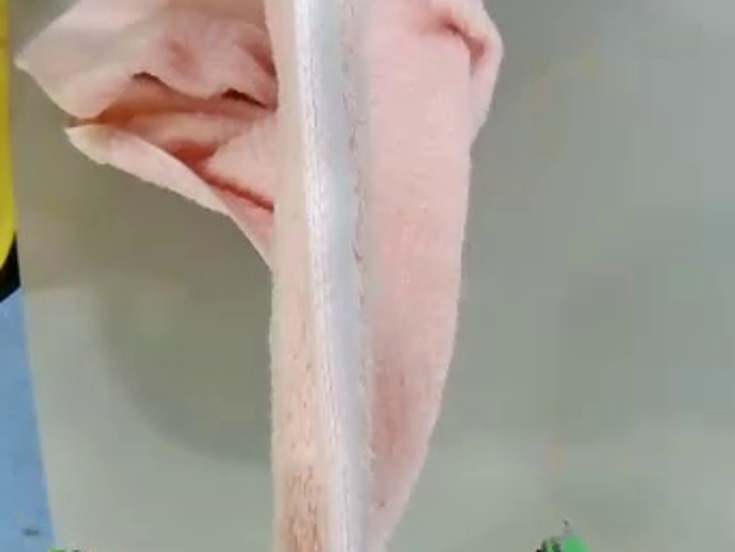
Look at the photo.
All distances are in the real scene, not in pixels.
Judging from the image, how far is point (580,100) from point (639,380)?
about 182 mm
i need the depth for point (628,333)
about 481 mm
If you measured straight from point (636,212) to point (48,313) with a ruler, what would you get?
about 421 mm
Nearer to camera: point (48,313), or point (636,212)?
point (636,212)
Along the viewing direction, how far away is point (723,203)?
about 463 mm
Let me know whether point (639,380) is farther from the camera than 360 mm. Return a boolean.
true
